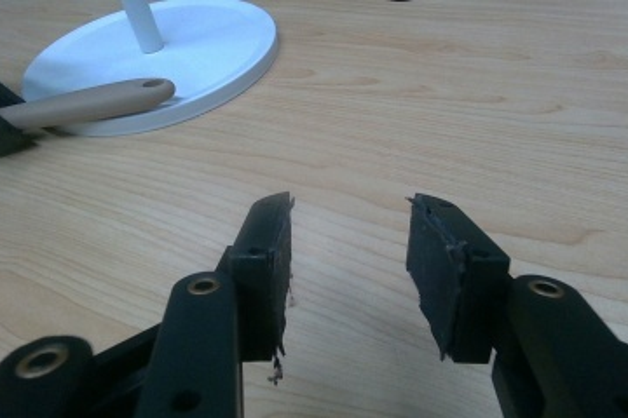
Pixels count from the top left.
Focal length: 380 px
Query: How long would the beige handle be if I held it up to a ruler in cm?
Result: 10.6 cm
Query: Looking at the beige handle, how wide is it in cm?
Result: 2.0 cm
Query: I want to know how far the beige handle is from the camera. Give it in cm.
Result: 23.9 cm
